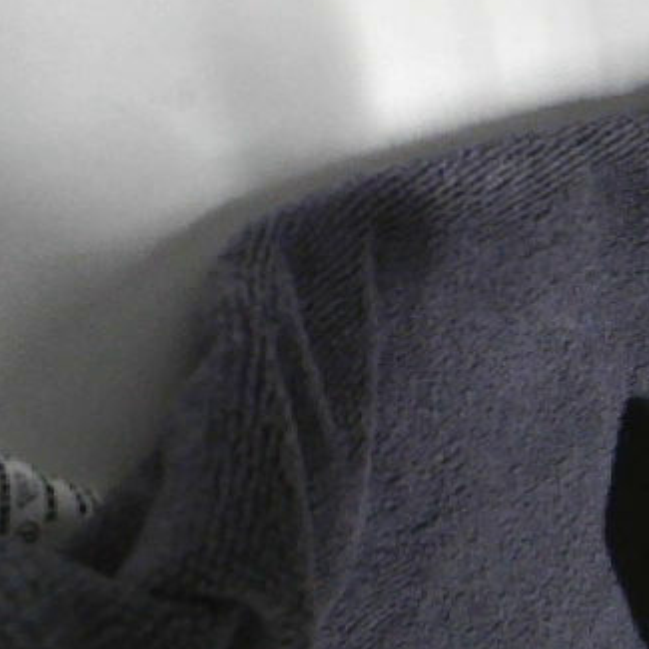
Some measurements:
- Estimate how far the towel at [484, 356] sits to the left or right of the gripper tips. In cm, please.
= right 3.8
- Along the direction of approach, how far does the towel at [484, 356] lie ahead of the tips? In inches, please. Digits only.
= 2.1
